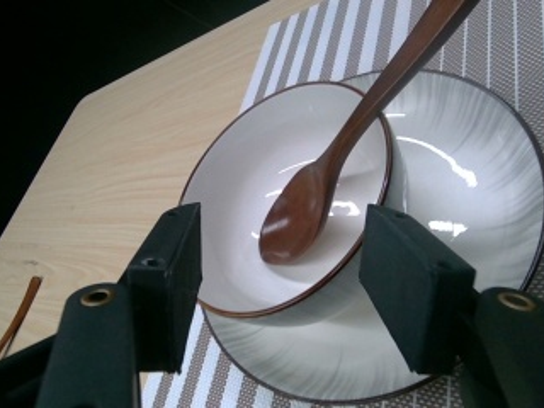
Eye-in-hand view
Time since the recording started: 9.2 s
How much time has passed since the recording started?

9.2 s

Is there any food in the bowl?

No, there is no food in the bowl.

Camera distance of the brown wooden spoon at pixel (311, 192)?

Approx. 17 cm

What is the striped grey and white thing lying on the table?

It is a placemat.

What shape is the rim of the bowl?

The rim of the bowl is round.

